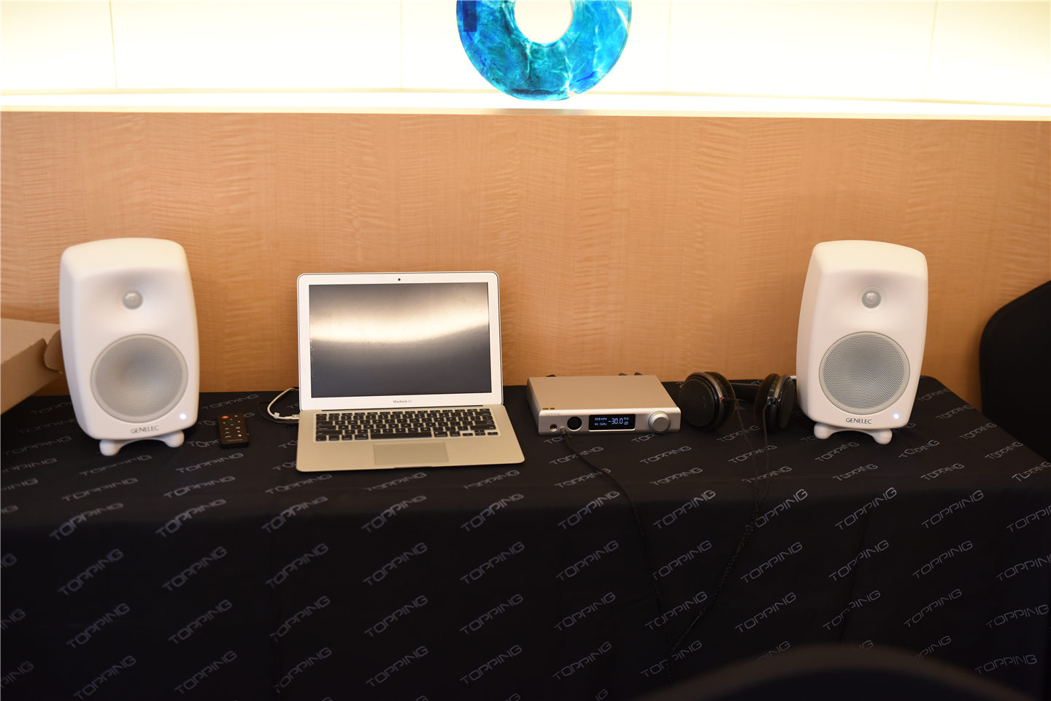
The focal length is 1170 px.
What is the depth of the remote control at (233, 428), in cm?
178.9
